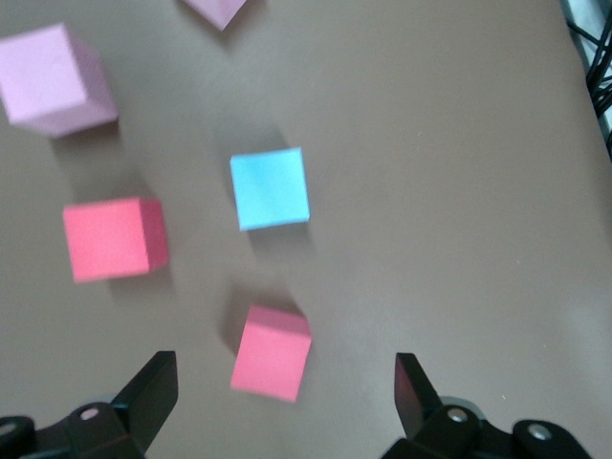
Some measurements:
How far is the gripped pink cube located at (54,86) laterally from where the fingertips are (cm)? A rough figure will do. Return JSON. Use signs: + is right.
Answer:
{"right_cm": -19}
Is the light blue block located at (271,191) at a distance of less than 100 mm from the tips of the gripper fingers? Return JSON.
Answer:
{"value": false}
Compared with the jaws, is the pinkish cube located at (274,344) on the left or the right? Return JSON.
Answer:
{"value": "left"}
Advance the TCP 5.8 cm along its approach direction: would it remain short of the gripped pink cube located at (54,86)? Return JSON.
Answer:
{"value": true}
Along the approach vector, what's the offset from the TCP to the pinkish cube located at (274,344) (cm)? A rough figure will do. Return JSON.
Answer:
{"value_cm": 15}
